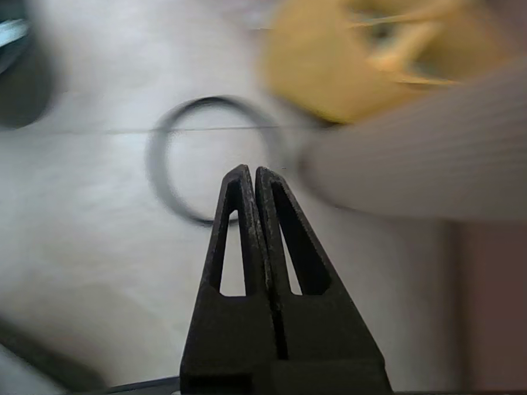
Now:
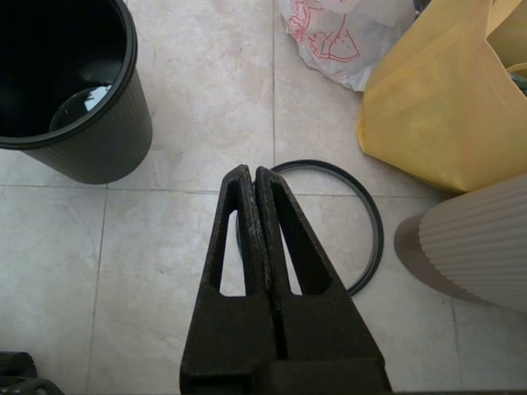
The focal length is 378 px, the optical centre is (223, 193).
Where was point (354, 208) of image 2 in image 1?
[255, 140]
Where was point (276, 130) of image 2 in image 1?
[184, 68]
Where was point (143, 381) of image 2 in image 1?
[80, 303]
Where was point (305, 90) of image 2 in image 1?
[210, 27]
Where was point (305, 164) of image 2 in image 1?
[213, 101]
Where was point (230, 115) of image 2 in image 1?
[139, 53]
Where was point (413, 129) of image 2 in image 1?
[303, 69]
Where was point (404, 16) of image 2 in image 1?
out of view
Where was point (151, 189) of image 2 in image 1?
[66, 131]
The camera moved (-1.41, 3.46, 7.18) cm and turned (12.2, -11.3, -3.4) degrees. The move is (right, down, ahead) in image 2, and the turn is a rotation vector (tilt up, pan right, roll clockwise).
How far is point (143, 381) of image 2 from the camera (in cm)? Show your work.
Same point in image 1: (80, 303)
Lens distortion: small
Without the rotation = (80, 303) rotated by (-12.2, 11.3, 3.4) degrees = (143, 381)
Disparity in x = 143 − 143 = 0 px, too small to triangulate
Depth ≈ 61.4 cm
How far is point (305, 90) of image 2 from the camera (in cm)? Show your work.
Same point in image 1: (210, 27)
Lens distortion: small
Without the rotation = (210, 27) rotated by (-12.2, 11.3, 3.4) degrees = (291, 116)
Disparity in y = 116 − 90 = 26 px
Pixels from centre = 116 − 193 = -77 px
Depth = (focal length × move down − pixels from centre × move ahead) ÷ disparity = (378 × 3.46 − (-77) × 7.18) ÷ 26 = (1307.88 − (-552.86)) ÷ 26 = 1860.74 ÷ 26 = 71.6 cm
